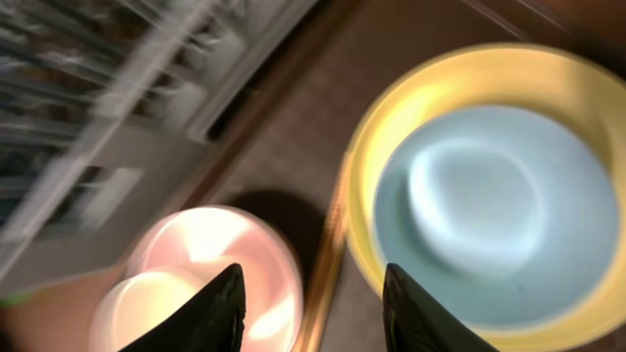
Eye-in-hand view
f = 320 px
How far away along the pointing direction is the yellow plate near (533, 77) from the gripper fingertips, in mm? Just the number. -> 134
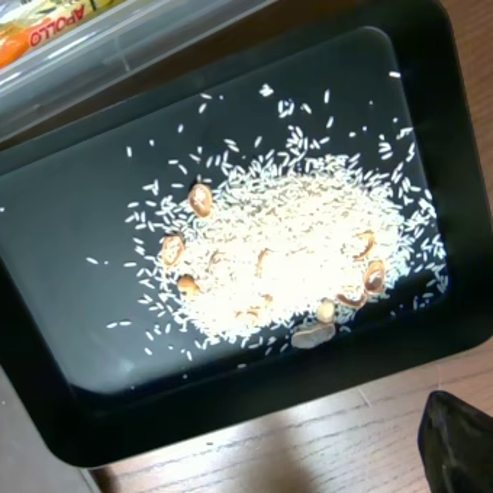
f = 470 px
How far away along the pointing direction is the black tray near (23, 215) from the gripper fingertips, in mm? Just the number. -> 190
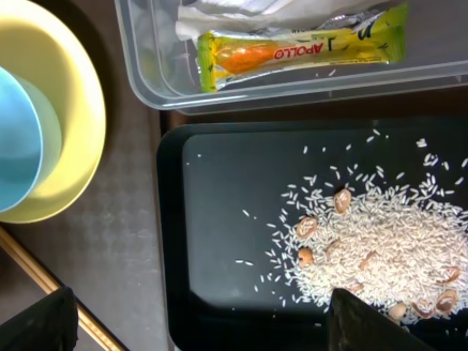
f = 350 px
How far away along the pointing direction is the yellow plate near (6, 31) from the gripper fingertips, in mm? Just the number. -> 244
